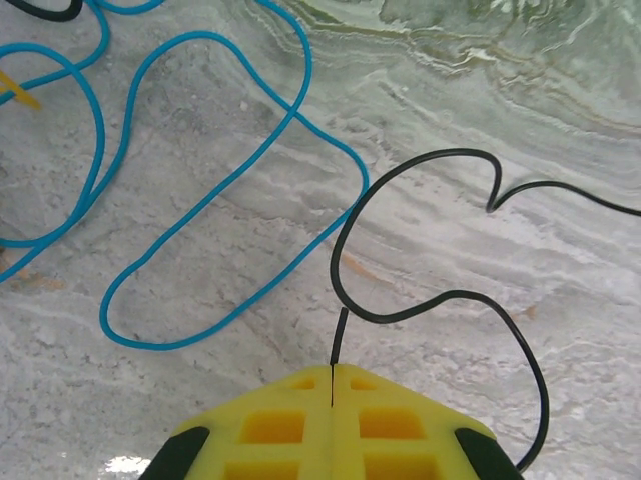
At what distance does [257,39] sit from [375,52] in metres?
0.038

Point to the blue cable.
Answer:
(215, 190)

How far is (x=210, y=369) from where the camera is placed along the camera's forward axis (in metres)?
0.113

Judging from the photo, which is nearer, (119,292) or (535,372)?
(119,292)

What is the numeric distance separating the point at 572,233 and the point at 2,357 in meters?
0.180

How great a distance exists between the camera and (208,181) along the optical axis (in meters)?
0.117

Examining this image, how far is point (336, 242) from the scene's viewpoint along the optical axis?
122 millimetres

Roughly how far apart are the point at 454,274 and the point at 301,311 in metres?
0.051

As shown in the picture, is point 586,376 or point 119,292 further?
point 586,376

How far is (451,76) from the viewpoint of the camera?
0.439 ft

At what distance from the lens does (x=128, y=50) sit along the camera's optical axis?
11.5 cm

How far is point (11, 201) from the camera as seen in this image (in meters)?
0.107

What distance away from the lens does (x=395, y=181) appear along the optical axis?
0.127 meters

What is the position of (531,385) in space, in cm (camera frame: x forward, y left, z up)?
(13.0, -6.9, -4.9)

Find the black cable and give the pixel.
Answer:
(431,155)

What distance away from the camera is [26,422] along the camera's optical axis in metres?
0.103

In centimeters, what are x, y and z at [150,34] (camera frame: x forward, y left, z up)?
(11.7, 5.2, 6.2)
